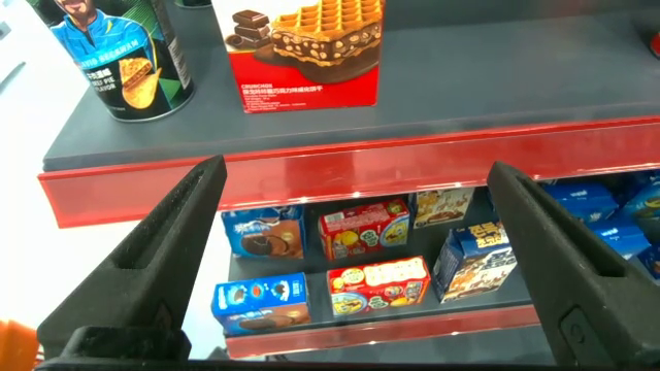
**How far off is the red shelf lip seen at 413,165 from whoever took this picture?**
9.1 inches.

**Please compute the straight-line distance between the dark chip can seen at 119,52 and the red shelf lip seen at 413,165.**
7.8 inches.

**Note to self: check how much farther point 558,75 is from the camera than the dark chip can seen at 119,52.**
2.3 inches.

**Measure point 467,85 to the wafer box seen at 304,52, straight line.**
5.1 inches.

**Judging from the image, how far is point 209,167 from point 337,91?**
5.4 inches.

